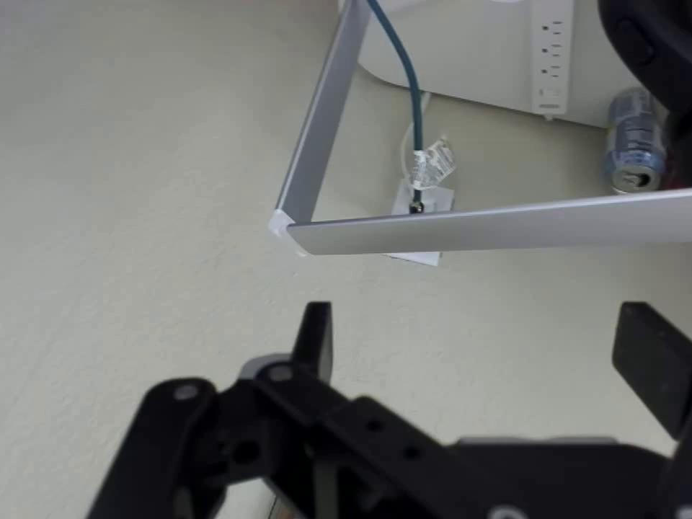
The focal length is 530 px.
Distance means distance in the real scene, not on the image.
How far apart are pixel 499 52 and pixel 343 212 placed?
10.70 inches

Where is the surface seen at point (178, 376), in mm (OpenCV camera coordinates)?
(-180, 126, 579)

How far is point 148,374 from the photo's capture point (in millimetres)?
582

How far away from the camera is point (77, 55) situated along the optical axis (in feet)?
2.720

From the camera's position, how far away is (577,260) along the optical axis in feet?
1.966

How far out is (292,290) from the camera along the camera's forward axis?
61.3 centimetres

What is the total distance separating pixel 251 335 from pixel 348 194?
219 mm

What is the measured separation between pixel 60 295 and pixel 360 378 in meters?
0.365

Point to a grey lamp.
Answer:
(555, 220)

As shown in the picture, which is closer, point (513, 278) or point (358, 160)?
point (513, 278)

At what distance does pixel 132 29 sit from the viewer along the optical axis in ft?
2.788

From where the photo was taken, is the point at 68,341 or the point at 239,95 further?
the point at 239,95

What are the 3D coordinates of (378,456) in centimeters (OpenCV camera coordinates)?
(0.5, 3.1, 8.3)

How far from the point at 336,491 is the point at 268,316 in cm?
50.9

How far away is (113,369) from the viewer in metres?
0.586

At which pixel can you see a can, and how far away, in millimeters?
[634, 140], 578 millimeters

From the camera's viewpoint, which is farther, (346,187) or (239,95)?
(239,95)

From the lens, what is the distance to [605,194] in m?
0.639

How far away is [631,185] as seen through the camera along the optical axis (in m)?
0.595
